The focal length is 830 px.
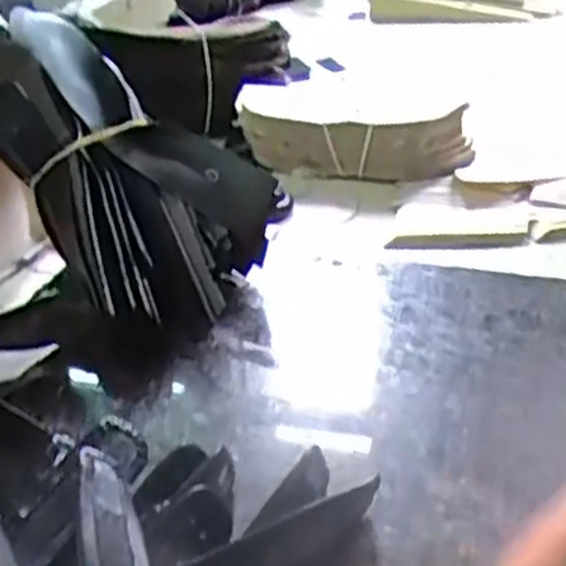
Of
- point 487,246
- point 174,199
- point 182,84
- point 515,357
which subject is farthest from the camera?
point 182,84

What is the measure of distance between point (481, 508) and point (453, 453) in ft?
0.096

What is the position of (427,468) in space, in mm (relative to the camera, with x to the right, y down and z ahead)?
(56, 73, 324)

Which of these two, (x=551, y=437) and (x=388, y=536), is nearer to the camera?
(x=388, y=536)

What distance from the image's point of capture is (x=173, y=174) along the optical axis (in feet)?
1.411

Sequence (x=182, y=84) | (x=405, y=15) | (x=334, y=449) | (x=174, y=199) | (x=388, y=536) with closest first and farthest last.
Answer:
(x=388, y=536) → (x=334, y=449) → (x=174, y=199) → (x=182, y=84) → (x=405, y=15)

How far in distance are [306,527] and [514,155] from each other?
0.846m

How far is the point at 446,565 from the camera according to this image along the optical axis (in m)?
0.285

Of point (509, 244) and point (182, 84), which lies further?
point (182, 84)

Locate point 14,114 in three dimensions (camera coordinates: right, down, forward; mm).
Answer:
(-141, -88, 440)

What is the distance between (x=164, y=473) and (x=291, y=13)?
866 mm

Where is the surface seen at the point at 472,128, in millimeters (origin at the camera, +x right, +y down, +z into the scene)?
(239, -194, 1055)

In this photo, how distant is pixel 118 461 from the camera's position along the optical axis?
0.297 m

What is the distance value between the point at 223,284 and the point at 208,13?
0.399 meters

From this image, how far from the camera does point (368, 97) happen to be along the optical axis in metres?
1.038

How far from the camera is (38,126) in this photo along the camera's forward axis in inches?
17.16

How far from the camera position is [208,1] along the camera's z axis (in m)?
0.743

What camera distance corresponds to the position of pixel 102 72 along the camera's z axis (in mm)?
459

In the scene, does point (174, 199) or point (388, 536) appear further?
point (174, 199)

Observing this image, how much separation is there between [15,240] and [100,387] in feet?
0.576

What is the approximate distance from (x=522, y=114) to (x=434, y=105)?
0.107m

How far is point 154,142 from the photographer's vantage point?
1.443 ft

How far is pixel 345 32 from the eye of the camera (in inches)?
40.29
